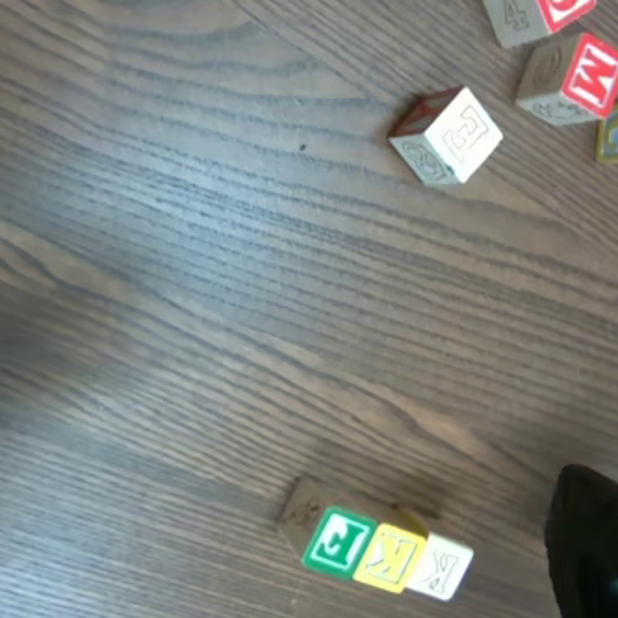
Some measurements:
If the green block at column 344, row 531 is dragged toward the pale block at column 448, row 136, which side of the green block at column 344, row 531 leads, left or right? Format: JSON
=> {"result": "right"}
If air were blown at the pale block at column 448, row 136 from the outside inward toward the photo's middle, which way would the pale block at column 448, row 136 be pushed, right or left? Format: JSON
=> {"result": "left"}
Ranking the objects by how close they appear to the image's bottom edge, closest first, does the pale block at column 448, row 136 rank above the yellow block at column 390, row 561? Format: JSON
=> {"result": "no"}
